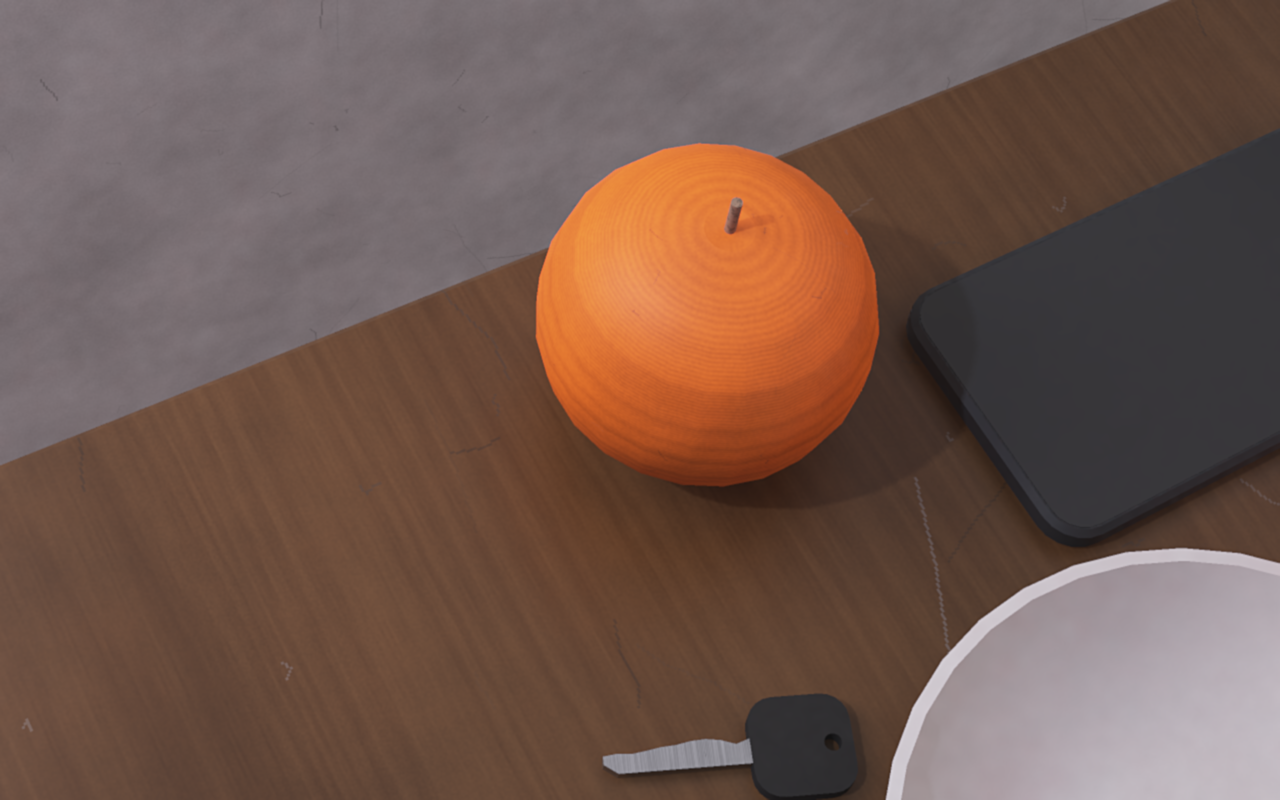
Estimate how far from the lens the surface at (x=1094, y=710) is.
48.9 cm
Estimate how far from the lens the surface at (x=862, y=697) is.
49.3 cm
Estimate how far from the lens the key near (x=768, y=750) is.
48.0 cm
Estimate how far from the lens the surface at (x=719, y=194) is.
46.9 cm
Estimate how far from the lens the surface at (x=983, y=688) is.
47.4 cm
Estimate how far from the lens the surface at (x=1053, y=746) is.
48.5 cm
